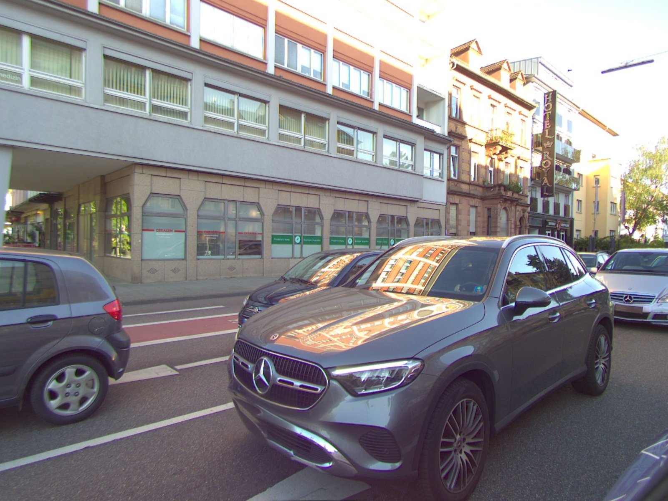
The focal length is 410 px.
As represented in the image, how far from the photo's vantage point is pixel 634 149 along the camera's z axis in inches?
1833

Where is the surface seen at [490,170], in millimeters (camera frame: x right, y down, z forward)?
(12159, -6004, 32508)

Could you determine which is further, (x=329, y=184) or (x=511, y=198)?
(x=511, y=198)

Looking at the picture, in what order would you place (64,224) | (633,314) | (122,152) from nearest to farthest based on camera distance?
1. (633,314)
2. (122,152)
3. (64,224)

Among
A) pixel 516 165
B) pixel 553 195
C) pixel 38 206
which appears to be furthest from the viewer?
pixel 553 195

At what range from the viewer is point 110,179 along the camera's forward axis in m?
16.0

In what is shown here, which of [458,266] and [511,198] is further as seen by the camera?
[511,198]

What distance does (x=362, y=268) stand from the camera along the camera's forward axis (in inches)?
166

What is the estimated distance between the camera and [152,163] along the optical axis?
46.5ft

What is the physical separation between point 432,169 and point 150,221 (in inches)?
690

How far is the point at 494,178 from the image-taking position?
105 ft

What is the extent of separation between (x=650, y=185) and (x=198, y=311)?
54.0 metres

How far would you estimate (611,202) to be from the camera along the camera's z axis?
148 feet

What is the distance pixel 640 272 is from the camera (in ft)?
27.9

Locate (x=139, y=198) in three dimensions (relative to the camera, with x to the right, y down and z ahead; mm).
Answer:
(-6671, -1698, 13999)

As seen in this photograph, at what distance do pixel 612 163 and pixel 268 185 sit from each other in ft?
140

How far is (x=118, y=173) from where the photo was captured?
15109mm

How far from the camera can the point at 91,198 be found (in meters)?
17.7

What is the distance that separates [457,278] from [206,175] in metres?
12.9

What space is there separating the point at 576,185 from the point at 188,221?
129ft

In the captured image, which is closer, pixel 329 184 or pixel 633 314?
pixel 633 314

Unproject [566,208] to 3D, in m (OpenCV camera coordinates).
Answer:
(23.01, -4.01, 41.79)

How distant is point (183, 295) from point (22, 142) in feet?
20.2
